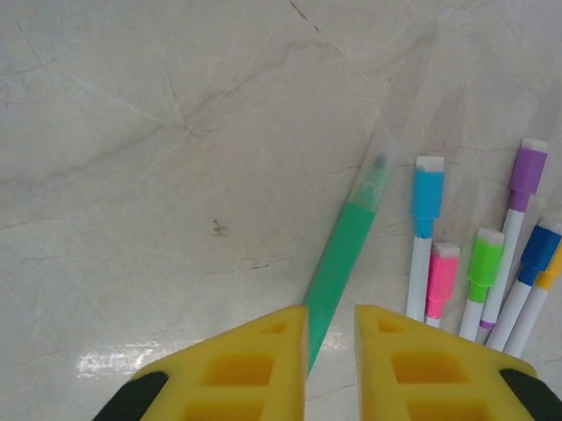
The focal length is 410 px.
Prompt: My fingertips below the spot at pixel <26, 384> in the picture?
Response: no

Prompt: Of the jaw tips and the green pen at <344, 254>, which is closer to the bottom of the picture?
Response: the jaw tips

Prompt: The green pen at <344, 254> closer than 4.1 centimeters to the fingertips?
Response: no

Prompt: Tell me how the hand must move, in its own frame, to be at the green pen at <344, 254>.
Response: 0.7 centimeters right; 4.7 centimeters down; 8.8 centimeters forward

